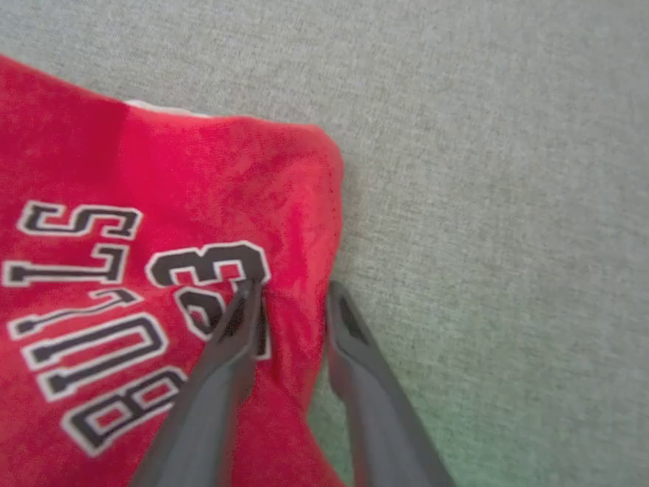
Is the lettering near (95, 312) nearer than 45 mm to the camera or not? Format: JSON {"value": false}
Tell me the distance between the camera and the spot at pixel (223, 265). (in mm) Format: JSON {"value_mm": 102}
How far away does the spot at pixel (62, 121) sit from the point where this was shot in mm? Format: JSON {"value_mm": 93}
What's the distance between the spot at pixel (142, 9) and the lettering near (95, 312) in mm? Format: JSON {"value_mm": 124}
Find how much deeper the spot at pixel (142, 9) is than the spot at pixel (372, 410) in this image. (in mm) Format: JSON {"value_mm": 73}
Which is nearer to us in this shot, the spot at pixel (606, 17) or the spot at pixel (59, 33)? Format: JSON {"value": "spot at pixel (59, 33)"}
